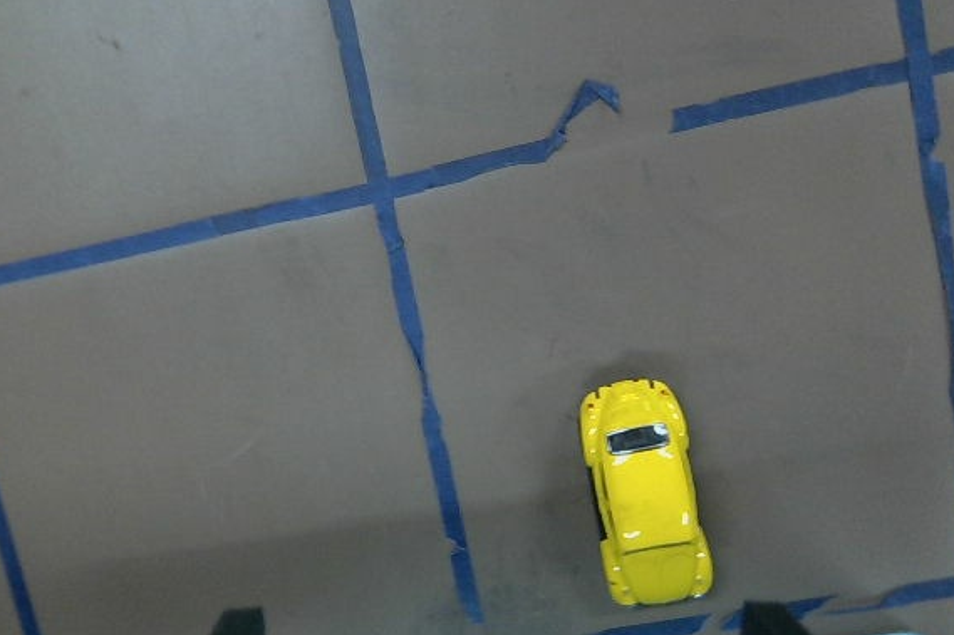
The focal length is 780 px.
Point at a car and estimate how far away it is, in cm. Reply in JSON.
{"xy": [656, 552], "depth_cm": 33.7}
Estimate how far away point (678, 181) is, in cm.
34.7
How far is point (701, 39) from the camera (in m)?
0.338
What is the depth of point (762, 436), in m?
0.361
